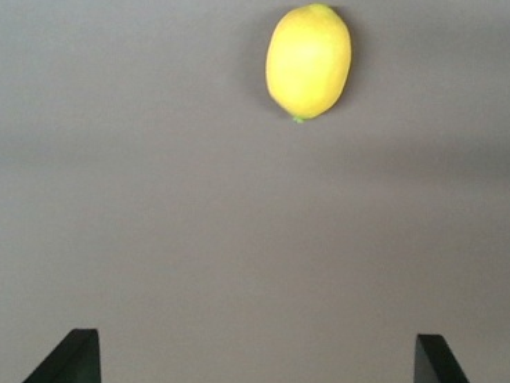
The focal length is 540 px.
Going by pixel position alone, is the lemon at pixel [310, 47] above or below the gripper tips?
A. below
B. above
B
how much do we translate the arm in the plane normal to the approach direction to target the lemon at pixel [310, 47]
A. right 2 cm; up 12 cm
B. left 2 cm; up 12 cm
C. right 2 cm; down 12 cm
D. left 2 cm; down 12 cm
A
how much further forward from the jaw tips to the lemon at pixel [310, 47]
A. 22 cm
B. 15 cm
A
